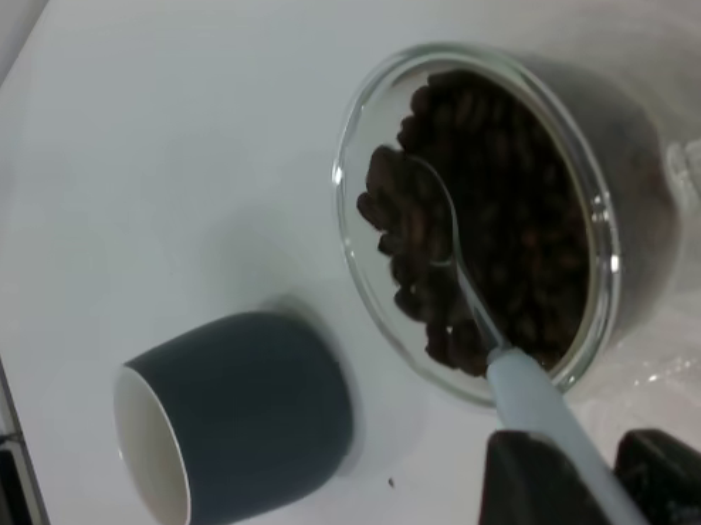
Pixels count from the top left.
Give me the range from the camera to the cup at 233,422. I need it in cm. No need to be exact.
Roughly 36 cm from the viewpoint.
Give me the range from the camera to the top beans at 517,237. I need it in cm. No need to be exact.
Roughly 20 cm from the viewpoint.
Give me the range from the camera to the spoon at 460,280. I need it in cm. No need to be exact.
Roughly 21 cm from the viewpoint.
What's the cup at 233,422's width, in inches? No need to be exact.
Best guess: 4 in.
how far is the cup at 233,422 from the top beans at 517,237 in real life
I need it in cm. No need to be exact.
approx 19 cm
